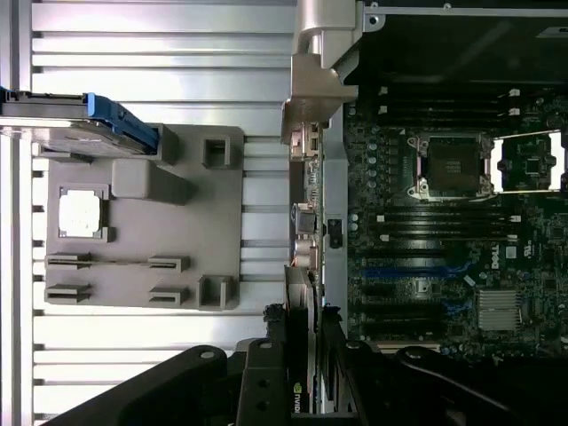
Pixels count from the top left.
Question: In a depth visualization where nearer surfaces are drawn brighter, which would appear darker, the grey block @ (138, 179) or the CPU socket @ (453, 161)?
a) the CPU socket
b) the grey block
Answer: a) the CPU socket

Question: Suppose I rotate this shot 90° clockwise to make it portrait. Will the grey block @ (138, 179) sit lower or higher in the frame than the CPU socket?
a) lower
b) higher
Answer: b) higher

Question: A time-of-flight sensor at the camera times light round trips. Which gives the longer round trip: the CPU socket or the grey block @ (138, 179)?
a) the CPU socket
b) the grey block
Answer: a) the CPU socket

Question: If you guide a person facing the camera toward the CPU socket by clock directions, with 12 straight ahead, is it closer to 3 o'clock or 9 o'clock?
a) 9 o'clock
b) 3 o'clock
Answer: a) 9 o'clock

